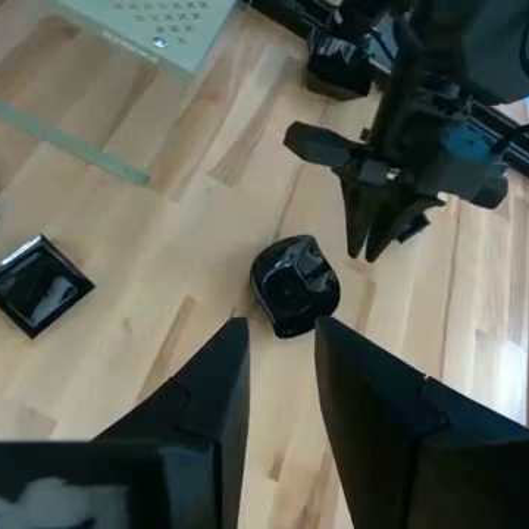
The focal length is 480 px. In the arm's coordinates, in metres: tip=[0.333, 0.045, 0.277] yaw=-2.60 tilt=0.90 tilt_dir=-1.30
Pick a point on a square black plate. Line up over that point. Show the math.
Square black plate: pixel (36, 284)
Where the gripper would land: (137, 463)
Gap right in the image ≈ -0.093 m
Gap up in the image ≈ 0.123 m
Image right, in the arm's axes = (cos(yaw), sin(yaw)) = (cos(-2.60), sin(-2.60)) = (-0.857, -0.516)
Image up, in the arm's axes = (-sin(yaw), cos(yaw)) = (0.516, -0.857)
Move = gap right × image right + gap up × image up = -0.093 × (-0.857, -0.516) + 0.123 × (0.516, -0.857) = (0.143, -0.057) m
Target = tip + move = (0.333, 0.045) + (0.143, -0.057) = (0.476, -0.012) m
Length of the move = √(0.143² + (-0.057)²) = 0.154 m
Already lined up (within 0.02 m)? 0.154 ≥ 0.02, so no
